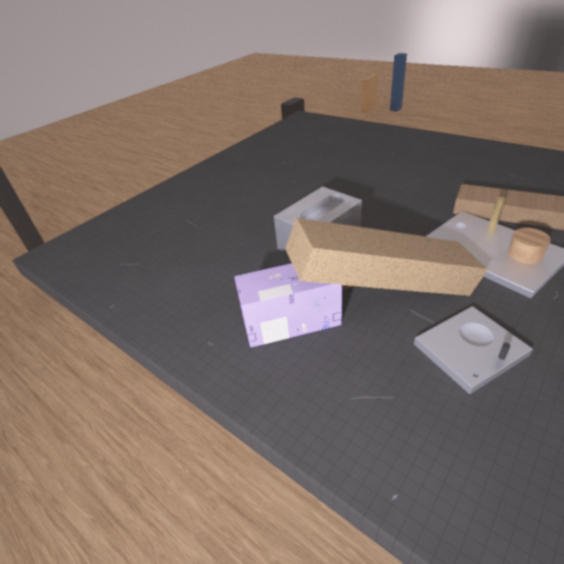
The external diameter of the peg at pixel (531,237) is 39 mm.
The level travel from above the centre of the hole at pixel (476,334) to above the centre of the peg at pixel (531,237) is 162 mm.
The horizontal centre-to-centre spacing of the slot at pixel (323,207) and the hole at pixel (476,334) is 241 mm.
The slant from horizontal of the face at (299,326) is 90 degrees.
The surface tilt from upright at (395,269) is 0 degrees.
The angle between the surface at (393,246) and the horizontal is 22 degrees.
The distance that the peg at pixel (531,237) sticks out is 25 mm.
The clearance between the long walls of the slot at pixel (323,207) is 28 mm.
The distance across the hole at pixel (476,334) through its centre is 31 mm.
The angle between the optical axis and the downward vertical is 50 degrees.
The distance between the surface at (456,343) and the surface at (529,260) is 168 mm.
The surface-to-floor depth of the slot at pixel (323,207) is 12 mm.
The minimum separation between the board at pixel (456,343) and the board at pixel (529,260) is 66 mm.
